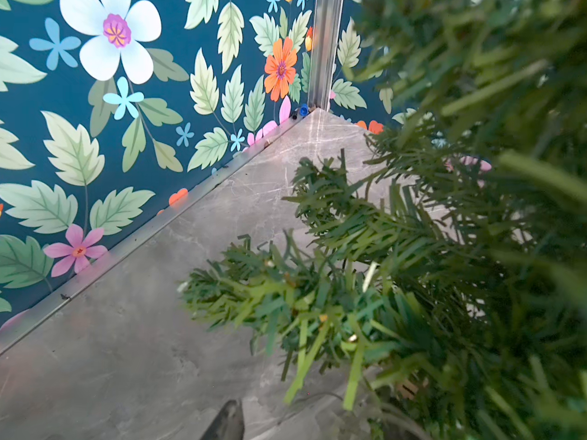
When you look at this picture and think about how far things are from the camera, which would you say is nearer, the spot at pixel (550, 71) or the spot at pixel (90, 172)?
The spot at pixel (550, 71).

The spot at pixel (159, 119) — depth?
37.4cm.

Could you work out the distance between the spot at pixel (113, 182) and the spot at pixel (156, 75)?
12.0cm.

Distance of the spot at pixel (113, 182) from the lens?
35.6cm.

Which has more distance from the camera: the spot at pixel (274, 437) or the spot at pixel (156, 75)?
The spot at pixel (156, 75).

Say the depth of the spot at pixel (221, 370).
28.2cm.

The spot at pixel (221, 370) and the spot at pixel (159, 119): distance?
27.1cm.

